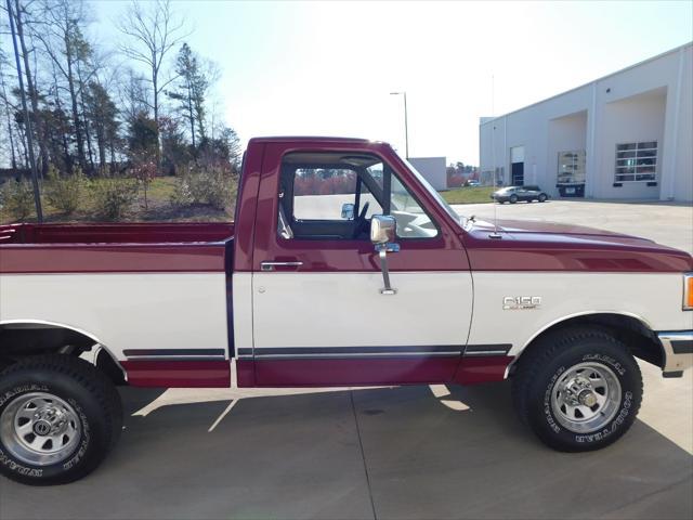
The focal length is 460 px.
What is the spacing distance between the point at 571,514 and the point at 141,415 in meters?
3.15

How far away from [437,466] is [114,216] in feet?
57.9

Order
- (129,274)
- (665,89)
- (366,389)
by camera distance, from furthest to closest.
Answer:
(665,89) > (366,389) > (129,274)

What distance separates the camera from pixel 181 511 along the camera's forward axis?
2.61 m

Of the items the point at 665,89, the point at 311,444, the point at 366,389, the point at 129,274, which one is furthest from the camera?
the point at 665,89

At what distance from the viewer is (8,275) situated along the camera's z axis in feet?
8.74

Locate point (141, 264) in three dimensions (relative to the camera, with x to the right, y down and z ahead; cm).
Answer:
(-120, 3, 272)

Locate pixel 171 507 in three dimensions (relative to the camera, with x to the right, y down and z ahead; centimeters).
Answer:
(-100, 141, 264)

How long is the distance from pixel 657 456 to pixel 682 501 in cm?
45

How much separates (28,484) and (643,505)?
362 cm

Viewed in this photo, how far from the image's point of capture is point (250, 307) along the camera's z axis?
2.77 m

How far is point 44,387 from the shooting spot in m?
2.78

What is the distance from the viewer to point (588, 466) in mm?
2965

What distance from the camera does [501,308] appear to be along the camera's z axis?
2889 mm

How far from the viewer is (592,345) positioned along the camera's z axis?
2.97 metres

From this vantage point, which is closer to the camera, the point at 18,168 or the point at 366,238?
the point at 366,238

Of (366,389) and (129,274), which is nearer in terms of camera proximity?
(129,274)

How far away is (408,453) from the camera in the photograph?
3.13 m

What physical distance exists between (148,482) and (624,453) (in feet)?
10.1

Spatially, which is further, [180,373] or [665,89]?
[665,89]

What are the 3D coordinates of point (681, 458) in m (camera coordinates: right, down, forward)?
(2.17, 1.28, 3.00)

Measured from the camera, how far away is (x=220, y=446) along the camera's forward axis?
129 inches

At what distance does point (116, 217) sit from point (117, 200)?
63 cm
